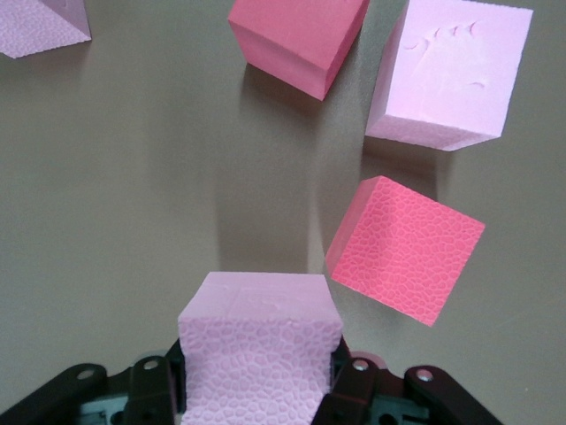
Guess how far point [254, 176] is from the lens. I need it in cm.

24 centimeters

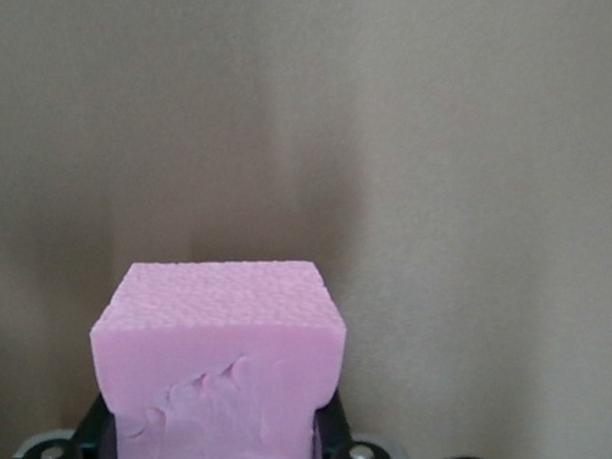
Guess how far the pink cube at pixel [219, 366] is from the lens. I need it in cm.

13 centimeters

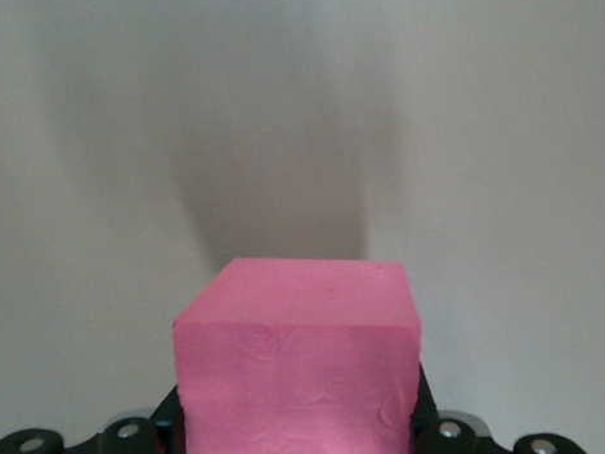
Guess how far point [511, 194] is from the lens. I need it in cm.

21 centimeters

